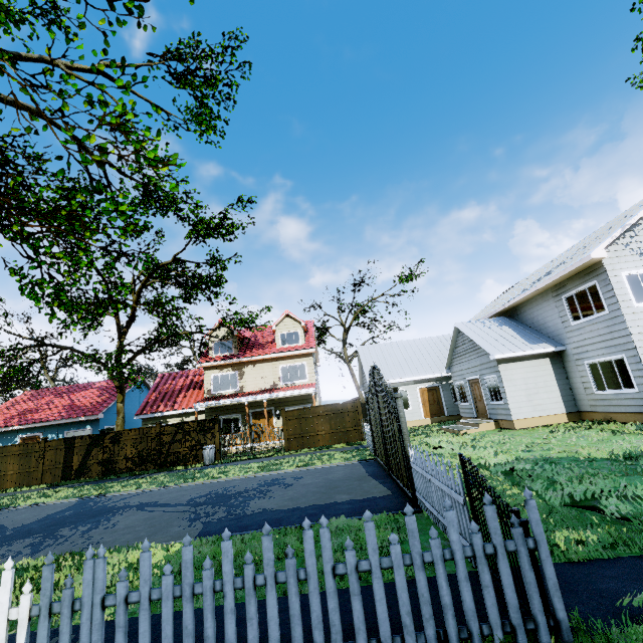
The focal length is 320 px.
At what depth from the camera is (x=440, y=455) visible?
11492 millimetres

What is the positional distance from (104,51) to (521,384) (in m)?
19.2

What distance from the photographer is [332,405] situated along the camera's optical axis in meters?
18.7

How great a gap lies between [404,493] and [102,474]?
59.3 ft

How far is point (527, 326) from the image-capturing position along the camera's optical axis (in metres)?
17.3

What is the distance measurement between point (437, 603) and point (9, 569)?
4.22 m

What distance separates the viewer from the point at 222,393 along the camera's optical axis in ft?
75.4

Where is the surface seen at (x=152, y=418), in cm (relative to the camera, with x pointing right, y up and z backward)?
(-1240, -710, -2355)

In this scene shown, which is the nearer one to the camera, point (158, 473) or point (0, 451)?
point (158, 473)

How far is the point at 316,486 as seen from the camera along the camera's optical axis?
9969 mm

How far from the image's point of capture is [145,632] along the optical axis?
9.07ft

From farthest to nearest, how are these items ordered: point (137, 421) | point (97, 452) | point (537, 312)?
point (137, 421)
point (97, 452)
point (537, 312)

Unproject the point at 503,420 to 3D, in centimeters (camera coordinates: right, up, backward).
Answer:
(873, -474, -1539)

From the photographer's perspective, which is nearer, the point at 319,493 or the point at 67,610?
the point at 67,610

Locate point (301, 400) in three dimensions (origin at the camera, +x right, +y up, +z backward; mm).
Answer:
(-1383, -5566, -22688)

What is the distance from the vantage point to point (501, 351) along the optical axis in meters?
15.1

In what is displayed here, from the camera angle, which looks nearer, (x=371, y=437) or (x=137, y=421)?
(x=371, y=437)

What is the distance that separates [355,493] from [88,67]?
20.4m

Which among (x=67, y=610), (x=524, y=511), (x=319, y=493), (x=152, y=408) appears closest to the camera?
(x=67, y=610)

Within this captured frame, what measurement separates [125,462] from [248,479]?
10.1 m

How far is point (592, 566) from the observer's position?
12.7ft

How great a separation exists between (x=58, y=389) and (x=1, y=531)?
76.0 ft

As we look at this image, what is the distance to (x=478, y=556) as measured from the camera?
283cm
